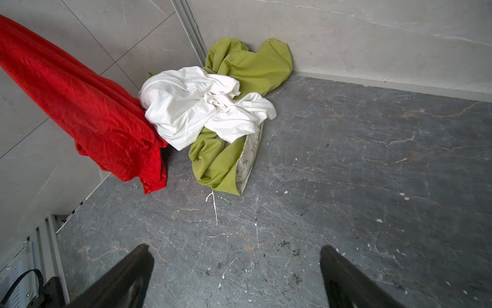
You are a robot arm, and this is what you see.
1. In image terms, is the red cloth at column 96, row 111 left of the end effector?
Yep
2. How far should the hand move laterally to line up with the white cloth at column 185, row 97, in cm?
That's 11.4 cm left.
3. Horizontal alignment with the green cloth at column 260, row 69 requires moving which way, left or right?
Right!
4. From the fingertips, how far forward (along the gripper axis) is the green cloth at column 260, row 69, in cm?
I'd say 43.6 cm.
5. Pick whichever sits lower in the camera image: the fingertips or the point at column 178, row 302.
The point at column 178, row 302 is lower in the camera image.
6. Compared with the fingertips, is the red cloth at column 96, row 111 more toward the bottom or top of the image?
The red cloth at column 96, row 111 is nearer the top of the image than the fingertips.
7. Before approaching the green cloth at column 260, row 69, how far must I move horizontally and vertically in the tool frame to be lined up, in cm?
It's 7.1 cm right and 6.8 cm up.
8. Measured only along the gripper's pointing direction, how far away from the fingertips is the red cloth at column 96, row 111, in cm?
26.6 cm ahead.
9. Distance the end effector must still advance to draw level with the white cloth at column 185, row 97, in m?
Around 0.359 m forward.
